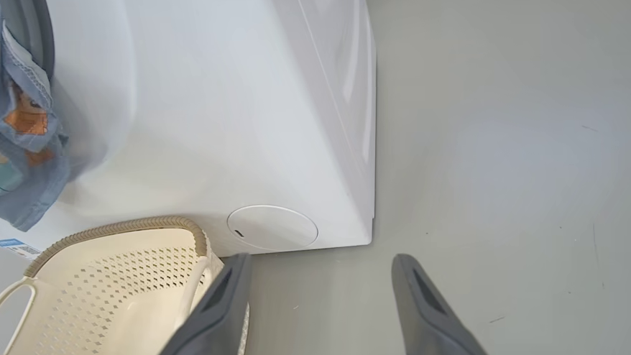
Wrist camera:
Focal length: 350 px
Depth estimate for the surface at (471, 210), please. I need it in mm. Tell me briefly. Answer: Maybe 427 mm.
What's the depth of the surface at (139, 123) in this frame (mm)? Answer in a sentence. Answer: It's 285 mm away.
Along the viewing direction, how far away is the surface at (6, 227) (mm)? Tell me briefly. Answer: Looks like 463 mm.
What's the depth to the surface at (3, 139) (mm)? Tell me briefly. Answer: About 285 mm.
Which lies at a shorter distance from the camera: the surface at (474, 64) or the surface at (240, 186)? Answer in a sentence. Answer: That's the surface at (240, 186).
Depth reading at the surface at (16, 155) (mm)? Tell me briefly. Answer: About 296 mm from the camera.
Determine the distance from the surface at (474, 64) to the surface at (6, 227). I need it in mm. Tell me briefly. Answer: 746 mm or so.
